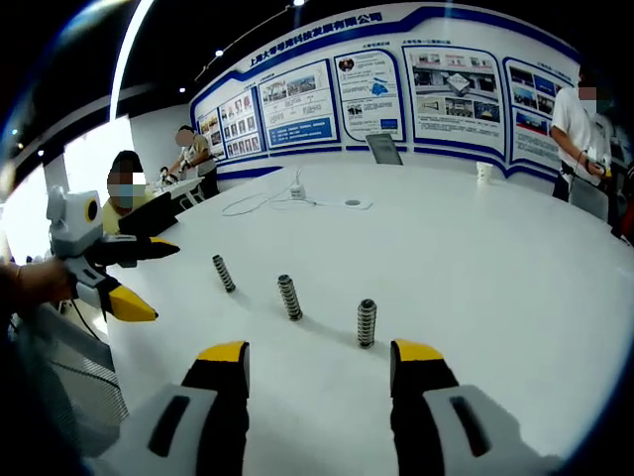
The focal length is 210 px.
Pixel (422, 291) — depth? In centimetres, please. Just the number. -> 23
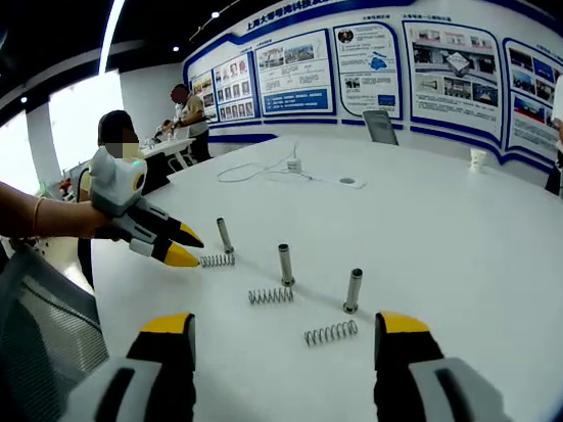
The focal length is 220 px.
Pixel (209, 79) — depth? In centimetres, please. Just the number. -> 333
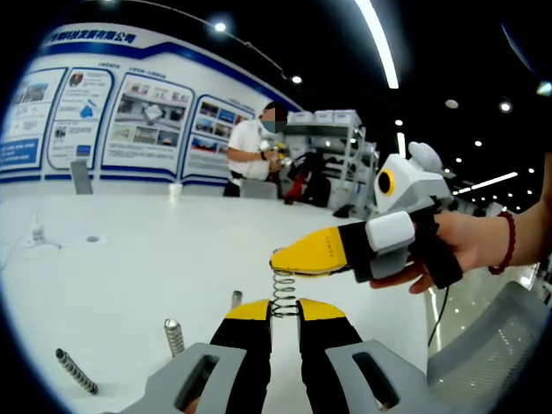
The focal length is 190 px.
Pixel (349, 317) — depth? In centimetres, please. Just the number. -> 24
